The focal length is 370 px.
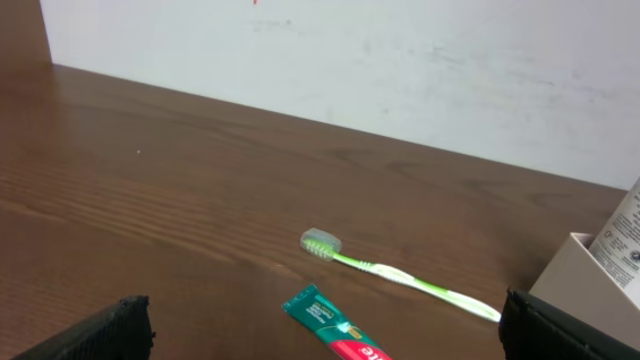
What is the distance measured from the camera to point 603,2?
485 mm

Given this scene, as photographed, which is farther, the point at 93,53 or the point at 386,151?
the point at 93,53

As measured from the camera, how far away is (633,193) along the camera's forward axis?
10.02 inches

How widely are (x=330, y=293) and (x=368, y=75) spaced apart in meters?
0.376

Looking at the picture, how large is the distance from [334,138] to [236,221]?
0.257m

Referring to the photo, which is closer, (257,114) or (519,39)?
(519,39)

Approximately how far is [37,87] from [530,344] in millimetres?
704

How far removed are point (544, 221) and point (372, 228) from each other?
248 mm

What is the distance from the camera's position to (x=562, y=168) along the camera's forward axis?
0.607 meters

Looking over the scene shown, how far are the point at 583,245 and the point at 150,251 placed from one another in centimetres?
36.0

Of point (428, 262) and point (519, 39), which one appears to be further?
point (519, 39)

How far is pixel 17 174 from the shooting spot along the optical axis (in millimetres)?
380

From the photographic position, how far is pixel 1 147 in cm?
41.6

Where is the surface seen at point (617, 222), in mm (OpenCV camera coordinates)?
(212, 30, 260)

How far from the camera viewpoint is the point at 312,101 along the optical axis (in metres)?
0.613

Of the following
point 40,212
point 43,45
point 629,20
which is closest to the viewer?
point 40,212

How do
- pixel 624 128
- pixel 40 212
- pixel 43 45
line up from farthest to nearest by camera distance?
1. pixel 43 45
2. pixel 624 128
3. pixel 40 212

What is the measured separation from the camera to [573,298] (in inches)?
10.86

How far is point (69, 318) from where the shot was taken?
0.842 feet

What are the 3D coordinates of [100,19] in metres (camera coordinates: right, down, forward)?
(-0.360, -0.263, 0.597)

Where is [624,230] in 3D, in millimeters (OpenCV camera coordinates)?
(211, 35, 253)

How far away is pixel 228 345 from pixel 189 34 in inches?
19.74

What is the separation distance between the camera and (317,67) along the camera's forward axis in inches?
22.95
